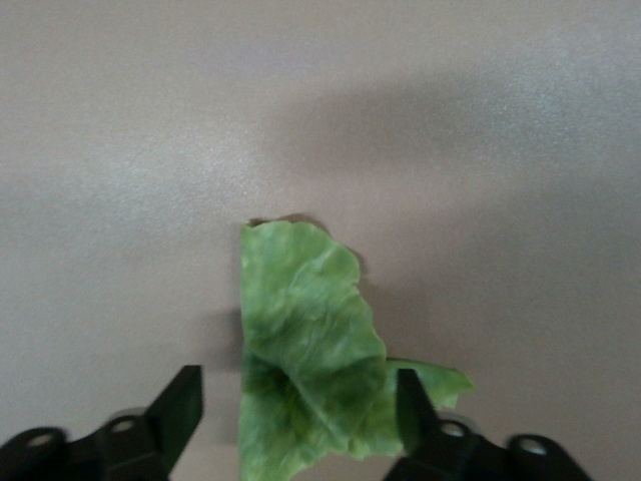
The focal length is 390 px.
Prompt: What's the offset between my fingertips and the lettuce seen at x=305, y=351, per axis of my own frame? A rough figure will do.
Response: 0 cm to the right, 2 cm up and 0 cm back

